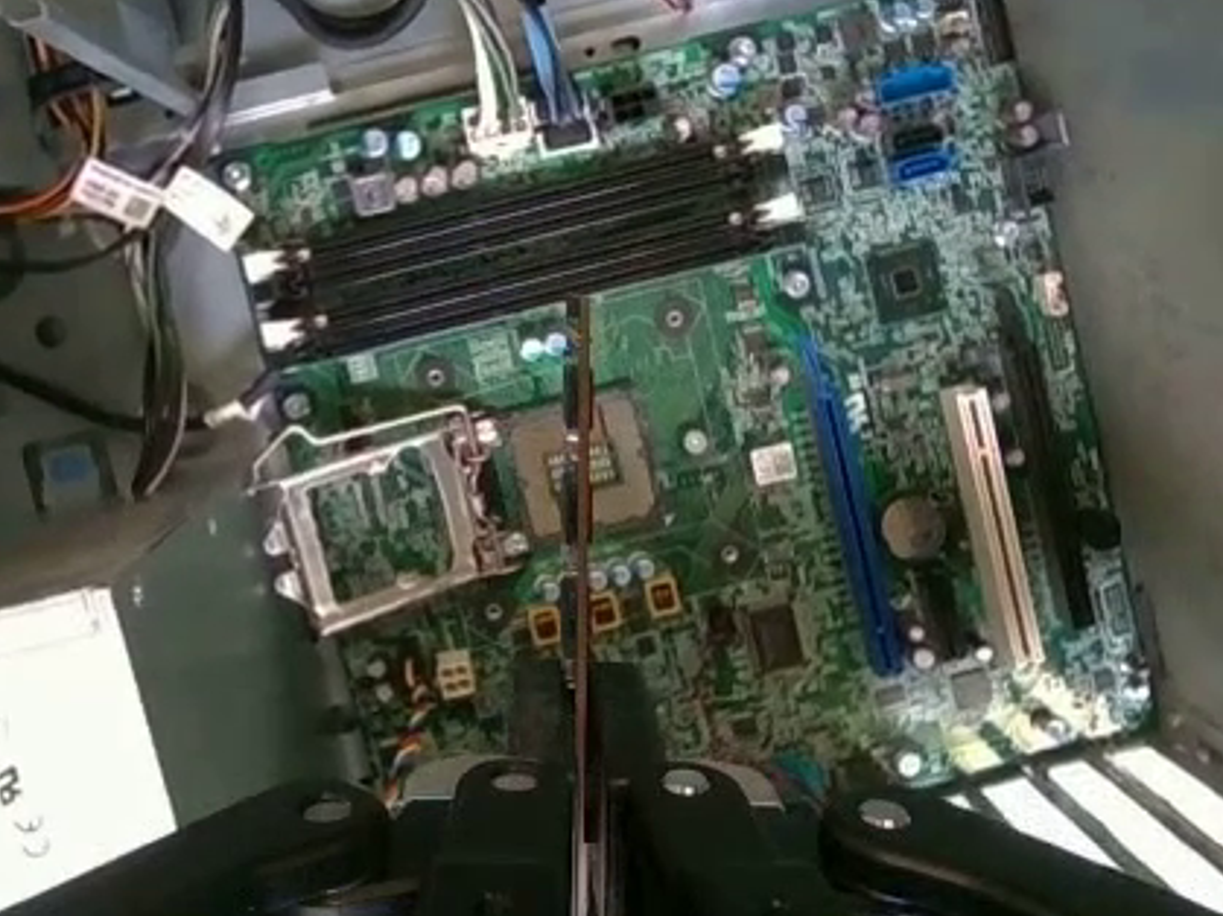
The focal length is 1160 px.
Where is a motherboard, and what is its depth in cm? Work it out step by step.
Location: (856, 564)
Edges: (258, 487), (1077, 363)
Span in the image = √((1077 - 258)² + (487 - 363)²) = 828 px
True span ≈ 25.1 cm
Depth = focal length · true span / span in the image = 1160 · 25.1 / 828 = 35.2 cm
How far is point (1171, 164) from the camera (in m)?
0.293
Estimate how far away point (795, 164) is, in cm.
34.9
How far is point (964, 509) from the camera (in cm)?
35.8
